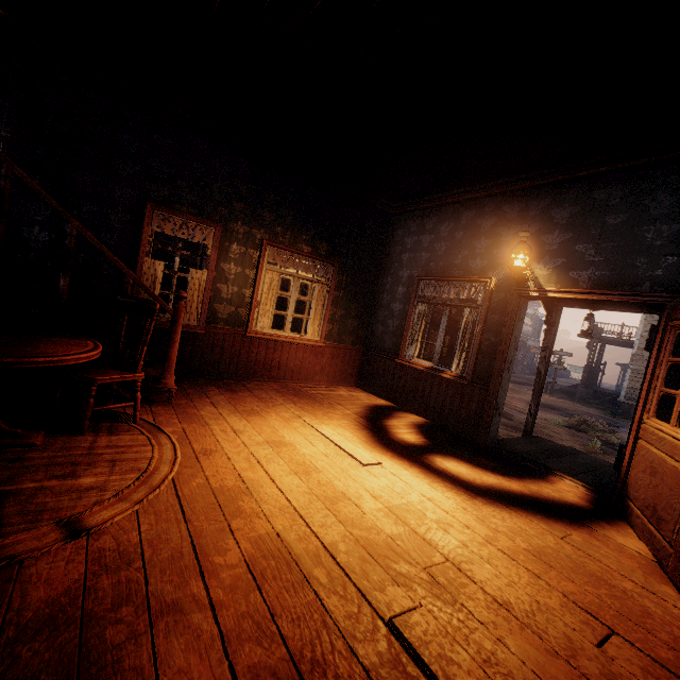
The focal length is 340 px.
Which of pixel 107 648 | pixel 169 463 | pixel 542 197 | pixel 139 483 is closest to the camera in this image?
pixel 107 648

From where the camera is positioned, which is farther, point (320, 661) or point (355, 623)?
point (355, 623)

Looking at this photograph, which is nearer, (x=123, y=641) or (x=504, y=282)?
(x=123, y=641)

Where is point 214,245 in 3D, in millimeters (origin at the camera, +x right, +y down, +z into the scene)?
(-1957, -1462, 5285)

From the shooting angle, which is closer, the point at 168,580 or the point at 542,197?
the point at 168,580

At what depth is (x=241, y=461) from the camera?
9.89ft

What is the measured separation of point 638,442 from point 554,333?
116 inches

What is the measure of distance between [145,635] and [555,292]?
4966 millimetres

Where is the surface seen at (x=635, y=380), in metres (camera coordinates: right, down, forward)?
(17.16, 2.37, 19.72)

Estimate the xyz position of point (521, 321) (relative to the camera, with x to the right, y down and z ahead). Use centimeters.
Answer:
(261, -27, 489)

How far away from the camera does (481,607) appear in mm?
1894

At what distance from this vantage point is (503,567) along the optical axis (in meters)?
2.27

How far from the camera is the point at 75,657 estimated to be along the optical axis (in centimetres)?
126

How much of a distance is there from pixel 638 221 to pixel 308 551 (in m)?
4.75

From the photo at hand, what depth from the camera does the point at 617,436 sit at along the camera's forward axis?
13.2 meters

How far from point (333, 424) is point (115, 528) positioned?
2880 millimetres

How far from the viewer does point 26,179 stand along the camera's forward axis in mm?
3123

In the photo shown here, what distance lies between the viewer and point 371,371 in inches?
280

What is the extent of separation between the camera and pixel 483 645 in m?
1.65

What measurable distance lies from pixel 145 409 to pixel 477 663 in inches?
143

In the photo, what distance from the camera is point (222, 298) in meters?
5.57

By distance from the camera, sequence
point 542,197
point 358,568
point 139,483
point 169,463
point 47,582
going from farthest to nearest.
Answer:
point 542,197, point 169,463, point 139,483, point 358,568, point 47,582

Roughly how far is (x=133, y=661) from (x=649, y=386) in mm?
4615
